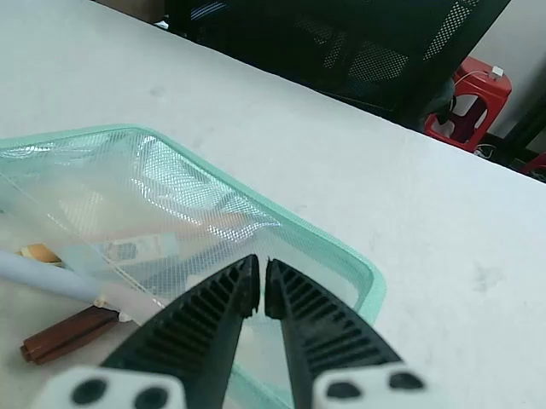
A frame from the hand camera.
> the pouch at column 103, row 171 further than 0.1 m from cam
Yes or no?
yes
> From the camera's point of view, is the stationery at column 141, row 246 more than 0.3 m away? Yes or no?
no
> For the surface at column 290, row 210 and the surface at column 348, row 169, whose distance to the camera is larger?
the surface at column 348, row 169
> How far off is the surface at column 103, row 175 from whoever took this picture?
0.266 m
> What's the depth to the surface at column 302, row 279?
0.120 m
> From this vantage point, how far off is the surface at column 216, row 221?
0.266 m
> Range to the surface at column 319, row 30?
0.534 m
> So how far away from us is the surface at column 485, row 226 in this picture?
0.357 m
